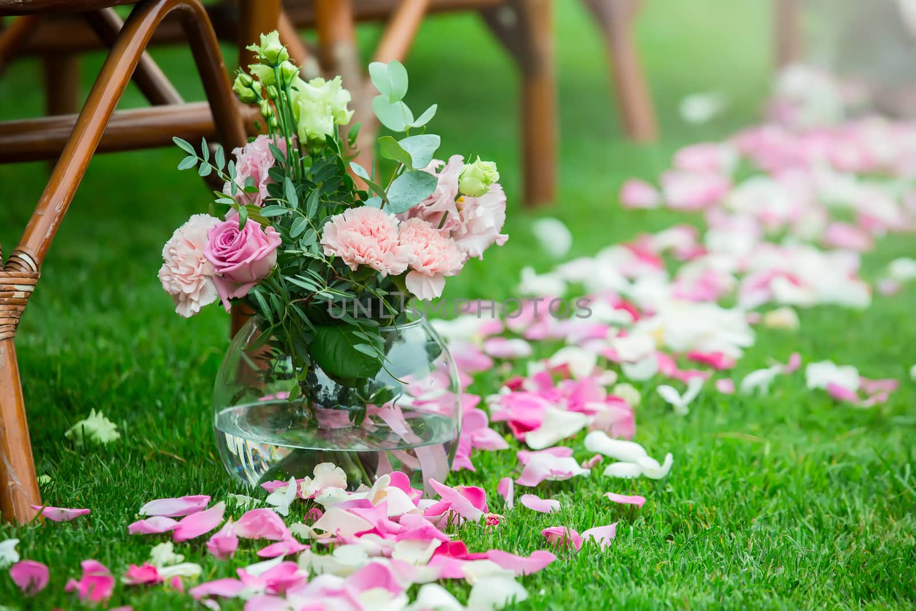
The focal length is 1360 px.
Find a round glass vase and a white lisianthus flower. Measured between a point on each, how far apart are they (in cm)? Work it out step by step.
Round glass vase: pixel (338, 412), depth ≈ 104.2 cm
White lisianthus flower: pixel (320, 106), depth ≈ 101.8 cm
Offset across the image ≈ 23.0 cm
Depth offset = 104.2 - 101.8 = 2.4 cm
Distance = sqrt(offset across the image^2 + depth offset^2) = sqrt(23.0^2 + 2.4^2) = 23.1 cm
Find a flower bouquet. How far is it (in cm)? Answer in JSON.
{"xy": [331, 278], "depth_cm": 102.3}
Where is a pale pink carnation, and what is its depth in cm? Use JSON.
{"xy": [189, 267], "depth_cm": 97.6}
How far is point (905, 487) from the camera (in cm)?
115.1
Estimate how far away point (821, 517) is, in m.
1.095
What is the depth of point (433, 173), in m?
1.032
